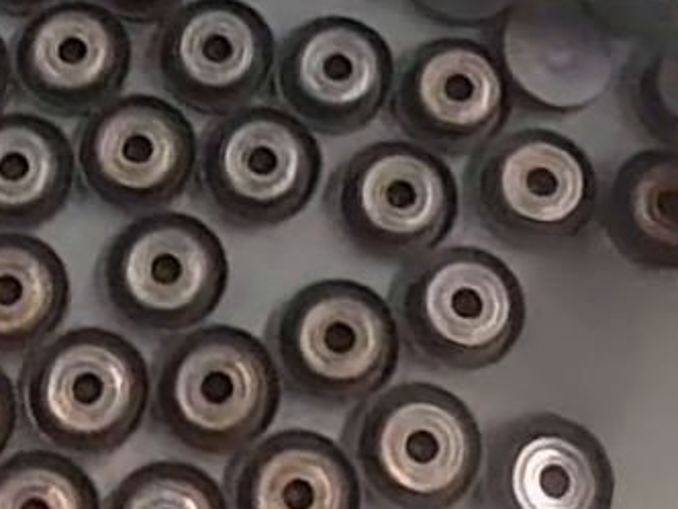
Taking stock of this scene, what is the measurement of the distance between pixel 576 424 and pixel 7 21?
0.628 ft

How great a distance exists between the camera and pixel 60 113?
0.345 meters

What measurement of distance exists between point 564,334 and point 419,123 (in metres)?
0.069

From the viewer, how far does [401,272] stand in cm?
34.4

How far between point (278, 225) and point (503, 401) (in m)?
0.076

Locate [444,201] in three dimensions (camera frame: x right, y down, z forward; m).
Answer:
(0.029, -0.015, 0.344)

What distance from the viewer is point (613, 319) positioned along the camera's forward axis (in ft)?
1.129

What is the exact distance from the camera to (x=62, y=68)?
34.0 cm

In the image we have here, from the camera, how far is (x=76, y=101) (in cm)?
34.5

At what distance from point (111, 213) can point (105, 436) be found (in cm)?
6.0

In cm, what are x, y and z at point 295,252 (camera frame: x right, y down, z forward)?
(-1.2, -0.1, 34.3)

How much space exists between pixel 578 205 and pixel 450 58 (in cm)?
5.3

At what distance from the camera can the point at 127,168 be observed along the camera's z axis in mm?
337

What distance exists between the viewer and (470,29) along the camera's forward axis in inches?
13.96

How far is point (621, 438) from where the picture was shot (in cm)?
33.8

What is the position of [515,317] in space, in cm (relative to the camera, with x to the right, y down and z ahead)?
(4.7, 1.6, 33.9)

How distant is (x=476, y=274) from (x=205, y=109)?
3.46 inches

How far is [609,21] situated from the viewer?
35.9 cm
